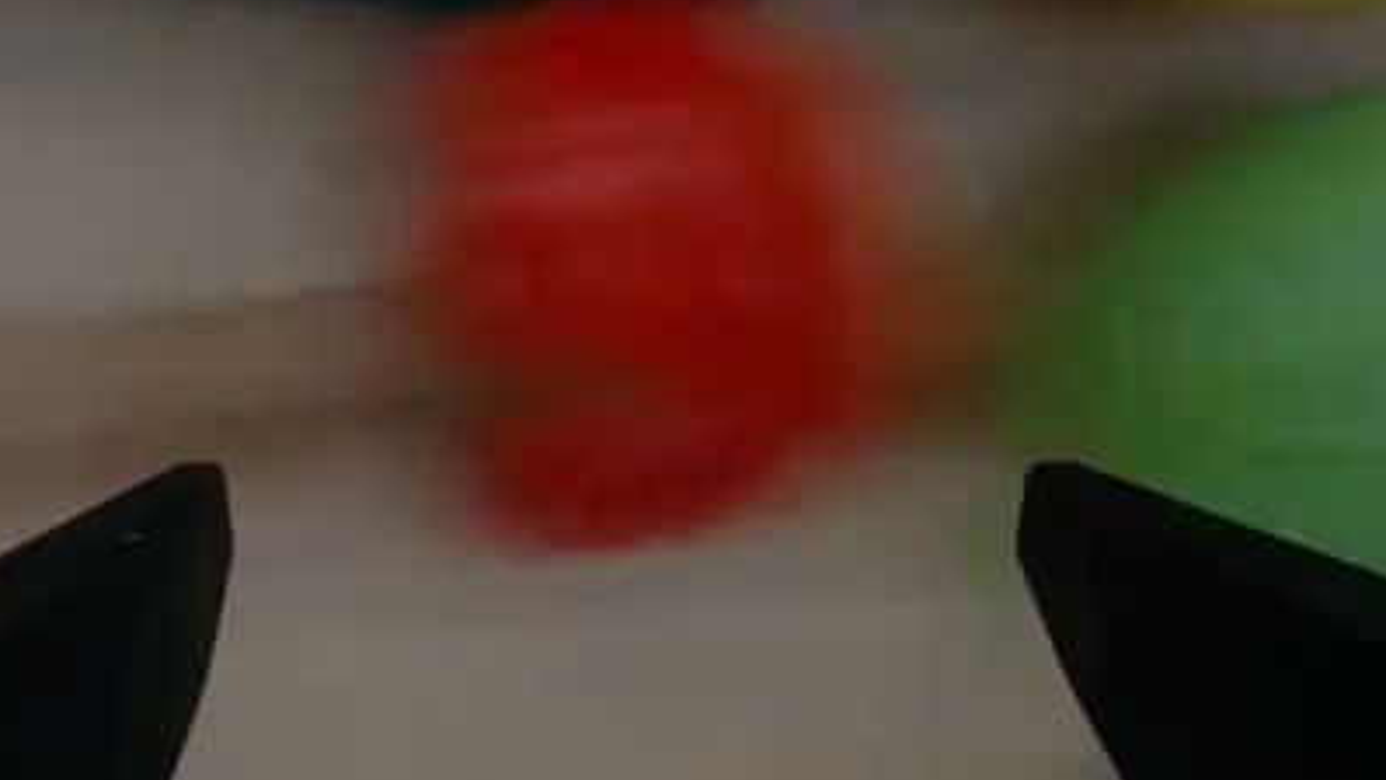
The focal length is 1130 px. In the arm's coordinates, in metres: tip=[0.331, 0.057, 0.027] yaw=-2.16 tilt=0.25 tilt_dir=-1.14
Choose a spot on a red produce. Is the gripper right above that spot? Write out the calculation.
Red produce: pixel (649, 266)
Going straight down, the gripper lands at: (571, 439)
Offset right in the picture ≈ 0.001 m
Offset up in the picture ≈ 0.025 m
Picture right, in the arm's axes = (cos(yaw), sin(yaw)) = (cos(-2.16), sin(-2.16)) = (-0.556, -0.831)
Picture up, in the arm's axes = (-sin(yaw), cos(yaw)) = (0.831, -0.556)
Move = offset right * picture right + offset up * picture up = 0.001 * (-0.556, -0.831) + 0.025 * (0.831, -0.556) = (0.020, -0.015) m
Goal = tip + move = (0.331, 0.057) + (0.020, -0.015) = (0.351, 0.042) m
Length of the move = sqrt(0.020^2 + (-0.015)^2) = 0.025 m
Lined up (within 0.02 m)? 0.025 >= 0.02, so no
